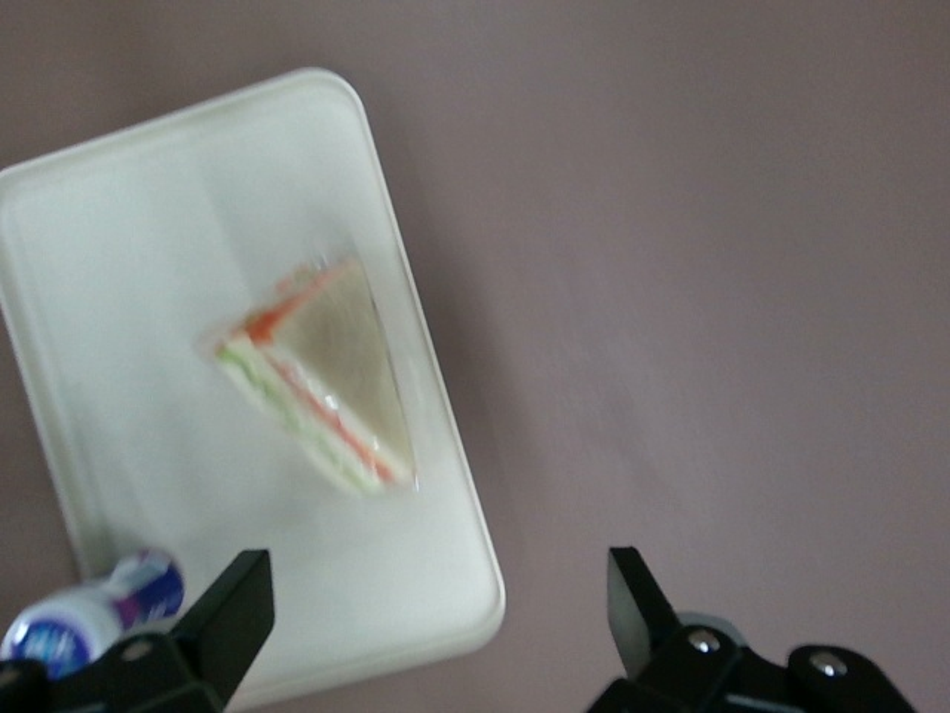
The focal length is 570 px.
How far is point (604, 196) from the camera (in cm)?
36.5
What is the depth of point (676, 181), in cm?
36.3
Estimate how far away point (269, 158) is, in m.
0.37
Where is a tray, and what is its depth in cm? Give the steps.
Location: (165, 251)
Edges: (48, 461), (434, 347)
Size in the image = √((434 - 48)² + (461 - 347)²) = 402 px
True size ≈ 27.4 cm
Depth = focal length × true size / size in the image = 570 × 27.4 / 402 = 38.9 cm
